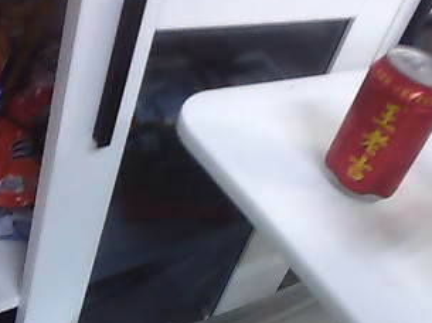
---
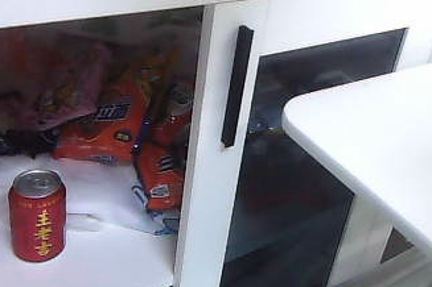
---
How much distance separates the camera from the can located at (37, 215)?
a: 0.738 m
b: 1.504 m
a
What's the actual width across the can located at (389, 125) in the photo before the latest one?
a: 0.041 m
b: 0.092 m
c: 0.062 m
c
